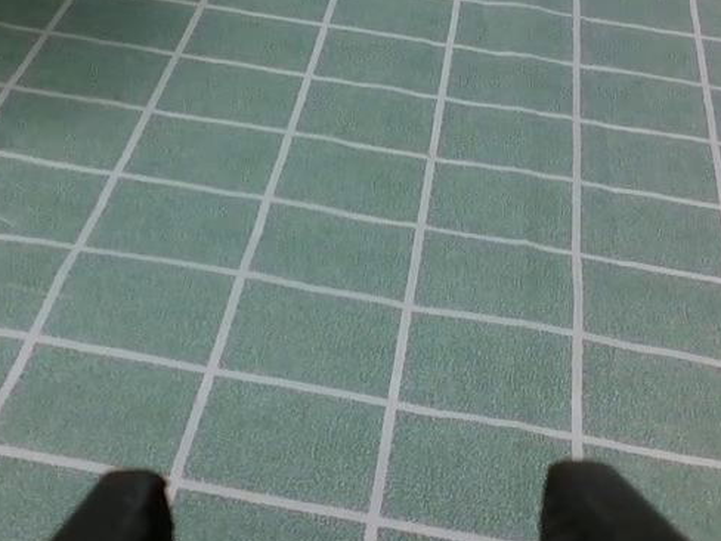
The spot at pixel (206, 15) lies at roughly 0.500 m from the camera.
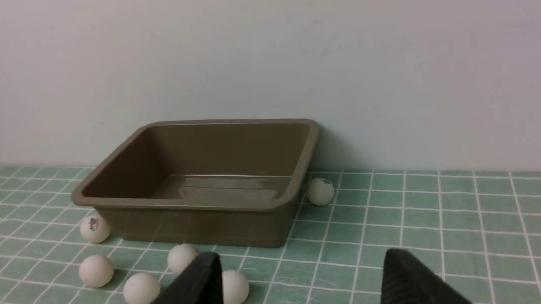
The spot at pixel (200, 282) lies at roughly 0.098 m from the camera.
